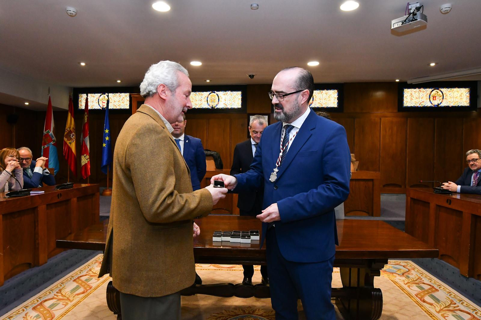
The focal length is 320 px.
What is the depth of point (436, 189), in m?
3.791
